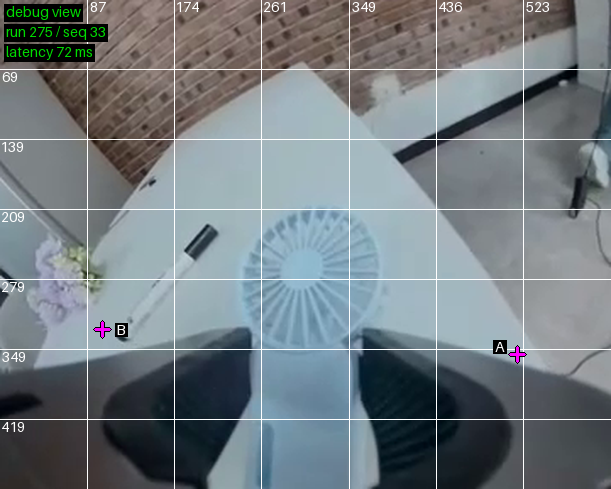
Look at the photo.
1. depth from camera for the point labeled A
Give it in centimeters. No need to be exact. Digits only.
9
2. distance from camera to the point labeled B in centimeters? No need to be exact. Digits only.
26
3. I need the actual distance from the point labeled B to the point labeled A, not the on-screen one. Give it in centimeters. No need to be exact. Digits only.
37
